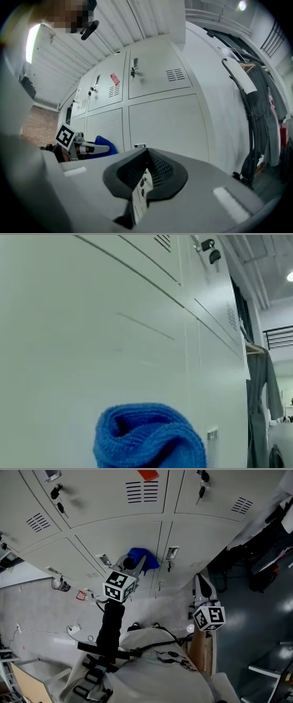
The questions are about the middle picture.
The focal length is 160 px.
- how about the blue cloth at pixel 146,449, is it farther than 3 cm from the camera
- yes
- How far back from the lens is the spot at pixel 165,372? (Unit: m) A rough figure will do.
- 0.13 m
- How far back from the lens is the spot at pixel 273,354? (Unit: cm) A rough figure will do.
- 486 cm
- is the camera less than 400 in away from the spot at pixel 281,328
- yes
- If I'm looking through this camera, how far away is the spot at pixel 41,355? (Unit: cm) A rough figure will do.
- 7 cm
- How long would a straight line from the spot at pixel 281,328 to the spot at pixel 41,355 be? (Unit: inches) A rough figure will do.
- 273 in
